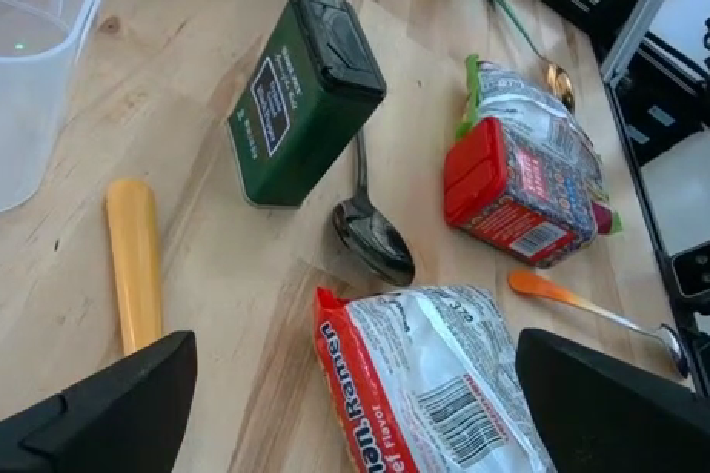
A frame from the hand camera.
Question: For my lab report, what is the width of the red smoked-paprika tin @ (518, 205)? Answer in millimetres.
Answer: 70mm

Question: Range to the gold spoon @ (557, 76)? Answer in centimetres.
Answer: 48.8cm

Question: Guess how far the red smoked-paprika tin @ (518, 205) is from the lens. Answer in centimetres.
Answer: 28.6cm

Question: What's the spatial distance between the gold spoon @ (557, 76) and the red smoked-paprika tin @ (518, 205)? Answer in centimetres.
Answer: 28.0cm

